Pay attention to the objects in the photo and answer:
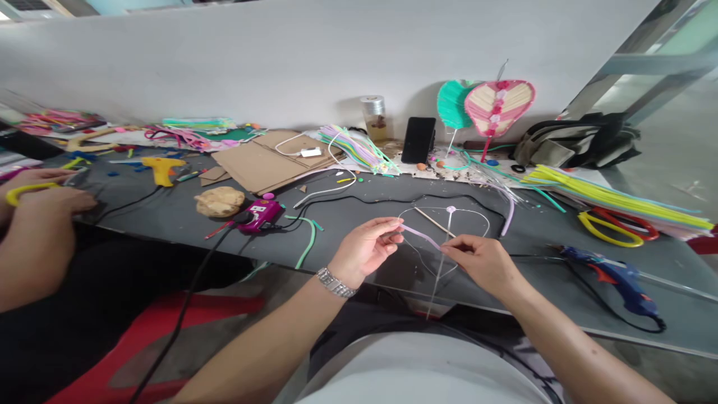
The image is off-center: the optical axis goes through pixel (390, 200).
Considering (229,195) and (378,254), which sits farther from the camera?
(229,195)

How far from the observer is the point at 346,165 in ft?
1.827

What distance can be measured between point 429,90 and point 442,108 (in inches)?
4.63

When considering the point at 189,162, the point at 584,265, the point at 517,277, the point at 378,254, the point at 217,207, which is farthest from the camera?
the point at 189,162

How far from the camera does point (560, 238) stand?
36.9 centimetres

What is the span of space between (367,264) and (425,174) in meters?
0.363

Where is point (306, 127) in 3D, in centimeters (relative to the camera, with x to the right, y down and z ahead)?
(-32.9, -37.7, 71.2)

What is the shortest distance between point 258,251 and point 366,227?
25.6 cm

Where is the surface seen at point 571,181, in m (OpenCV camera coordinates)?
(0.414, -0.058, 0.418)

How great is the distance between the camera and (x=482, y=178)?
1.617 ft

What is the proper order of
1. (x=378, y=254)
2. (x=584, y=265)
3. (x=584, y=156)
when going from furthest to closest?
(x=584, y=156), (x=584, y=265), (x=378, y=254)

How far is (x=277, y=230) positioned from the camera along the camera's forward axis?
0.405 metres

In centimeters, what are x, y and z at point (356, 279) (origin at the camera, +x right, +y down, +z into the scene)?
(-4.6, 14.1, 24.7)

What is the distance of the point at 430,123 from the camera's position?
0.504 m

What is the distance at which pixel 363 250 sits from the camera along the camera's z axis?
0.255m

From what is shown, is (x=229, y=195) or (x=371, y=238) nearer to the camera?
(x=371, y=238)

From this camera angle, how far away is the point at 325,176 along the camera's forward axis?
538 mm

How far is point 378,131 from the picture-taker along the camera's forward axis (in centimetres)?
60.5

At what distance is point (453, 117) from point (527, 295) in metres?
0.531

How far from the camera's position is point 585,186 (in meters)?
0.410

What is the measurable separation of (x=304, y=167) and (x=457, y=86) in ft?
1.625

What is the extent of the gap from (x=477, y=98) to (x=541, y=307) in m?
0.558

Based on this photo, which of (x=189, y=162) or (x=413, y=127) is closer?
(x=413, y=127)
